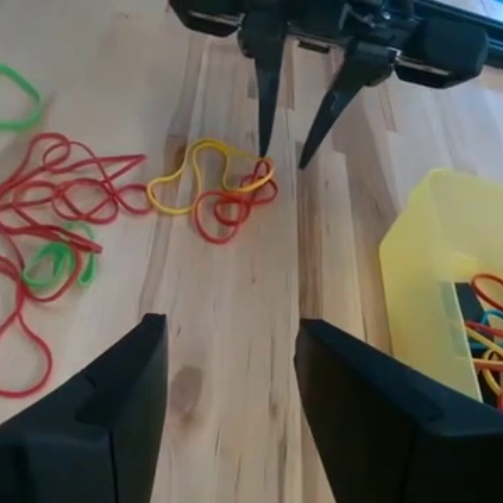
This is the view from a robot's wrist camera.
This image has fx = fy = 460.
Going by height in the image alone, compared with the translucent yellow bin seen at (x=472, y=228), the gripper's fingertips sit lower.
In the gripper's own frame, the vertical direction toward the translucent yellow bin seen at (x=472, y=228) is down.
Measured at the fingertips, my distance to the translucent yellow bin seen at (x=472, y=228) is 28 centimeters.
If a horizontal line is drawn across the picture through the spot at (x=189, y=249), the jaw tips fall below it.
